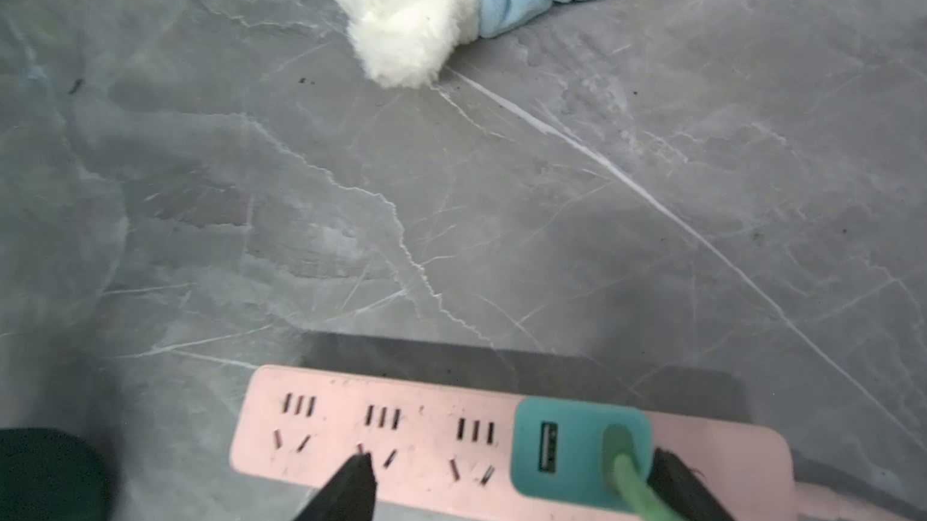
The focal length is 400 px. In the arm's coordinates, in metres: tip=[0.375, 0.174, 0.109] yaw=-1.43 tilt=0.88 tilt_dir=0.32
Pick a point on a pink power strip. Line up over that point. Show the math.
Pink power strip: pixel (434, 434)
Spot straight below the gripper: (512, 470)
Offset right in the picture ≈ -0.040 m
Offset up in the picture ≈ 0.007 m
Picture right, in the arm's axes = (cos(yaw), sin(yaw)) = (cos(-1.43), sin(-1.43)) = (0.140, -0.990)
Picture up, in the arm's axes = (-sin(yaw), cos(yaw)) = (0.990, 0.140)
Move = offset right · picture right + offset up · picture up = -0.040 · (0.140, -0.990) + 0.007 · (0.990, 0.140) = (0.001, 0.041) m
New position = tip + move = (0.375, 0.174) + (0.001, 0.041) = (0.376, 0.215) m
Length of the move = √(0.001² + 0.041²) = 0.041 m
Lined up before the move (within 0.02 m)? 0.041 ≥ 0.02, so no
